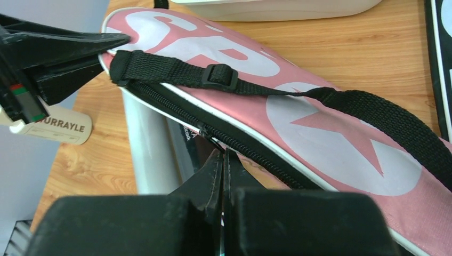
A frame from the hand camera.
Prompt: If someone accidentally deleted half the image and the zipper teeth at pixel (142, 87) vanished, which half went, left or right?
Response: Left

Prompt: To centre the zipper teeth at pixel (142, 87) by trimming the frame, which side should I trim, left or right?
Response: Right

